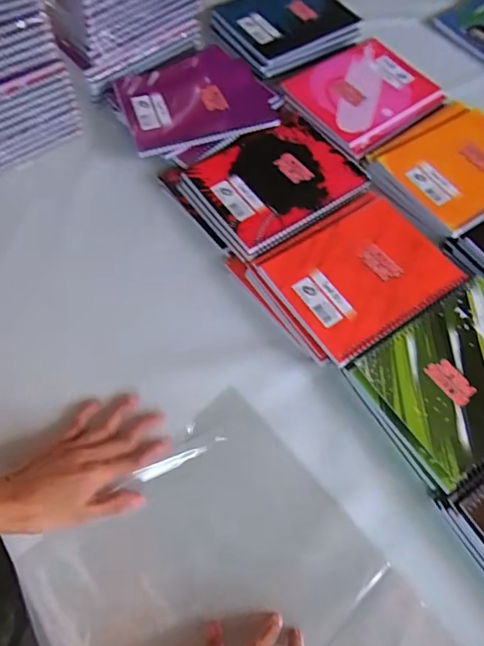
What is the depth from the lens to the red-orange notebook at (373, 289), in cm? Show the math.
Opposite edges: (295, 318), (420, 232)
Real size across the view ≈ 17.9 cm
Apparent size = sqrt((420 - 295)^2 + (318 - 232)^2) = 152 px
Focal length ≈ 460 px
Distance = focal length * real size / apparent size = 460 * 17.9 / 152 = 54.2 cm
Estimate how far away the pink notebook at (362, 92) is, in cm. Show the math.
Opposite edges: (280, 84), (444, 98)
Real size across the view ≈ 24.2 cm
Apparent size = sqrt((444 - 280)^2 + (98 - 84)^2) = 165 px
Distance = focal length * real size / apparent size = 460 * 24.2 / 165 = 67.5 cm
